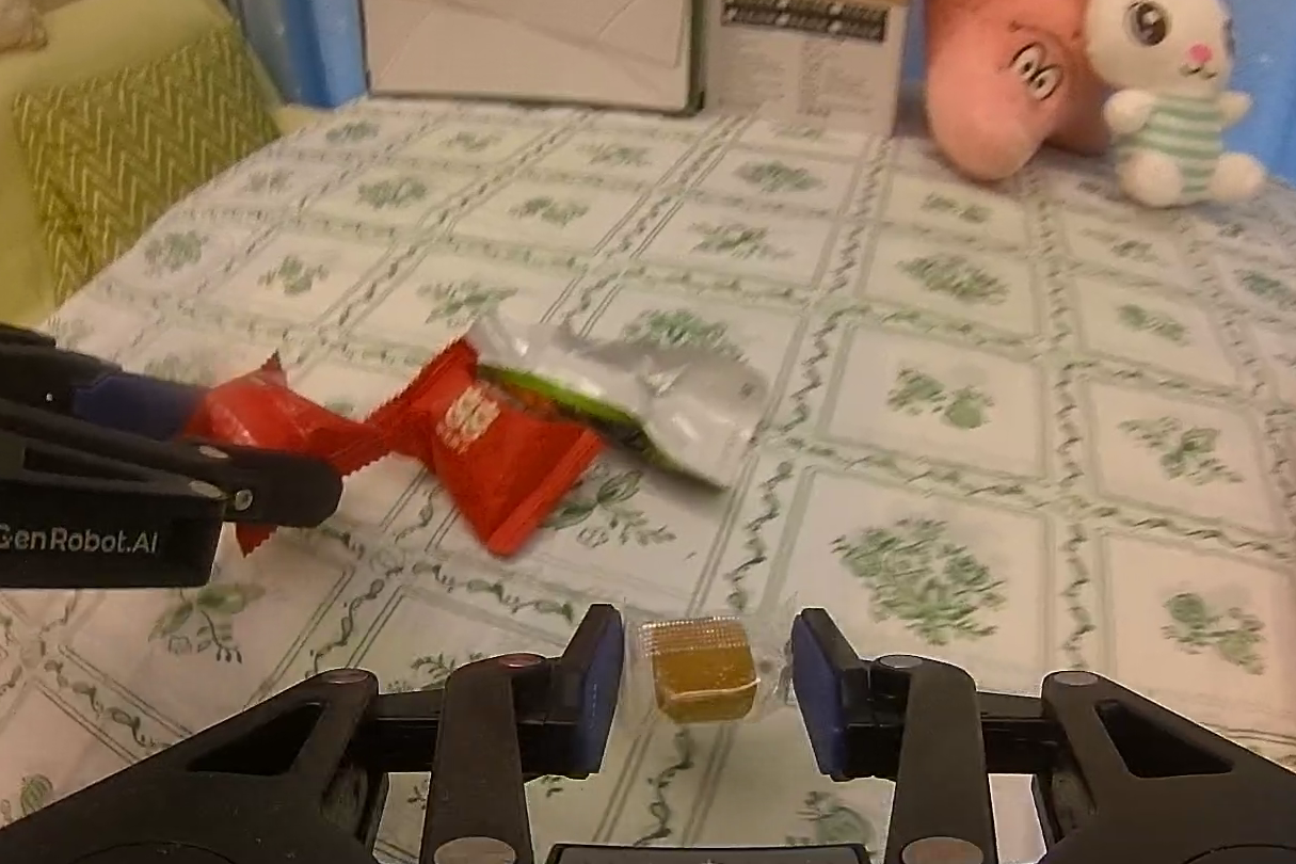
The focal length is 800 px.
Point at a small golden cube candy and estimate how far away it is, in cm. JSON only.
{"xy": [705, 665], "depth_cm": 13.5}
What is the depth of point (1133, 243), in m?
0.400
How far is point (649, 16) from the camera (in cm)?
47.3
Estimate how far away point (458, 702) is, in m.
0.084
